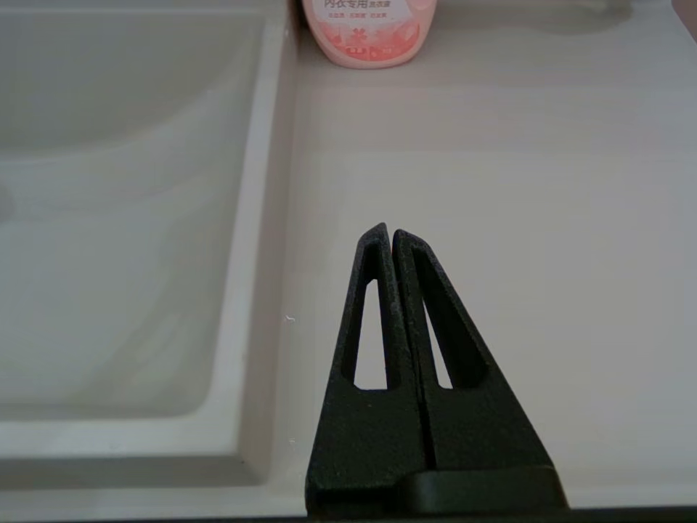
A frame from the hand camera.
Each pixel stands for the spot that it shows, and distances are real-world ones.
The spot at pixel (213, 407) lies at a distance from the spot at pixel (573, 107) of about 14.1 inches.
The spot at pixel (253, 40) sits 14.5 inches from the camera.
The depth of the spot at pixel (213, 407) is 7.8 inches.
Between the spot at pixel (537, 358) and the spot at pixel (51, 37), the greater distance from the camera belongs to the spot at pixel (51, 37).
